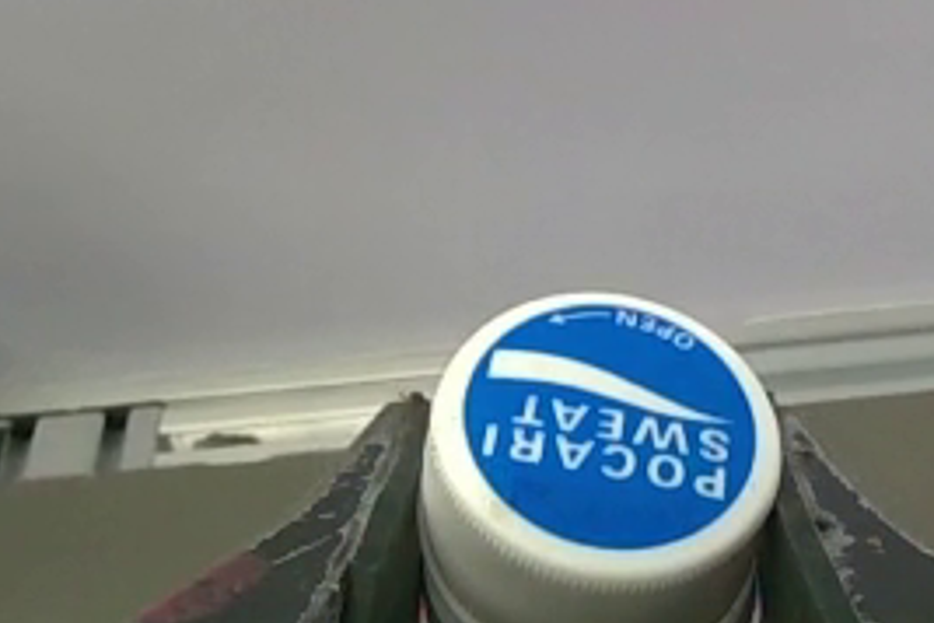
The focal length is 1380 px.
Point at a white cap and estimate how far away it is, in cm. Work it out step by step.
Pixel: (606, 439)
Endpoints: (421, 489), (757, 533)
Apparent size = sqrt((757 - 421)^2 + (533 - 489)^2) = 339 px
Real size: about 2.8 cm
Distance from the camera = focal length * real size / apparent size = 1380 * 2.8 / 339 = 11.4 cm
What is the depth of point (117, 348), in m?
0.48
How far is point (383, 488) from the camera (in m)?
0.12
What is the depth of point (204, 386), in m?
0.46
